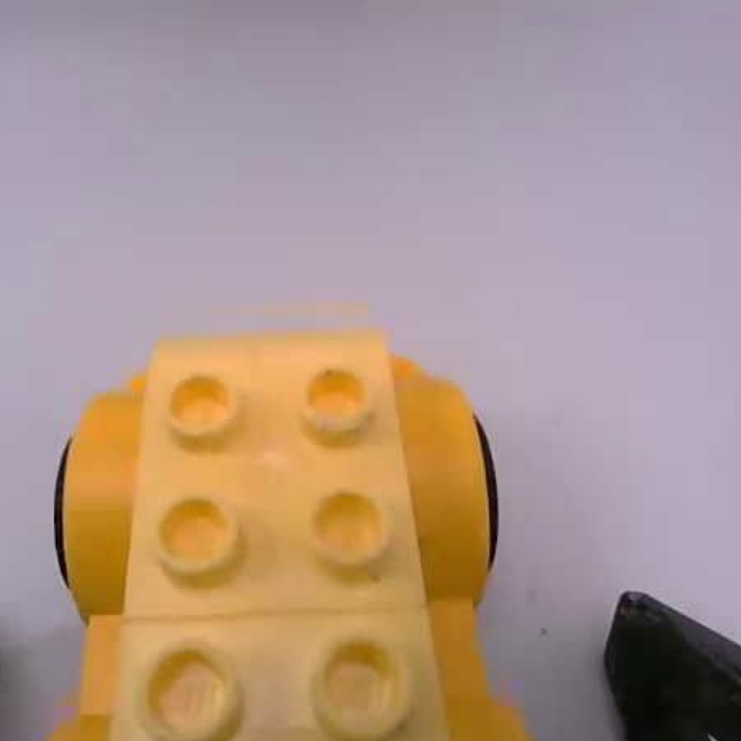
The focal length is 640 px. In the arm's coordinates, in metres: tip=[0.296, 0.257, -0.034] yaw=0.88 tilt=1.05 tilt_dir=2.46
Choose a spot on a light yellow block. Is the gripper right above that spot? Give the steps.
Light yellow block: pixel (262, 426)
Going straight down, the gripper lands at: (296, 635)
Offset right in the picture ≈ -0.003 m
Offset up in the picture ≈ 0.017 m
Picture right, in the arm's axes = (cos(yaw), sin(yaw)) = (cos(0.88), sin(0.88)) = (0.637, 0.771)
Picture up, in the arm's axes = (-sin(yaw), cos(yaw)) = (-0.771, 0.637)
Move = offset right × picture right + offset up × picture up = -0.003 × (0.637, 0.771) + 0.017 × (-0.771, 0.637) = (-0.015, 0.009) m
Goal = tip + move = (0.296, 0.257) + (-0.015, 0.009) = (0.281, 0.266) m
Distance to move = √((-0.015)² + 0.009²) = 0.017 m
Lined up (within 0.02 m)? 0.017 < 0.02, so yes
